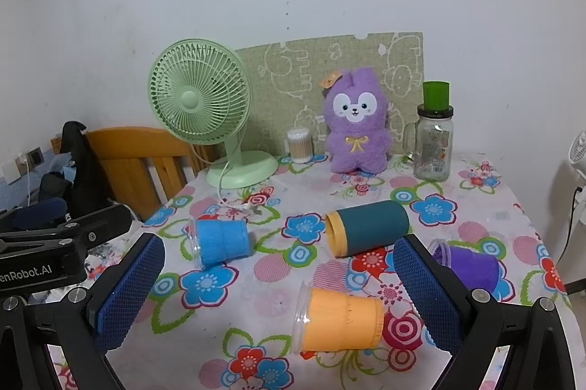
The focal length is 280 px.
The depth of the orange cup at (331, 320) is 20.4 centimetres.
For the purple plush toy at (358, 143), the width is 12.3 centimetres.
From the lens, the blue cup at (217, 241) is about 35.4 centimetres away.
Looking at the purple plush toy at (358, 143) and the purple cup at (477, 270), the one further back is the purple plush toy.
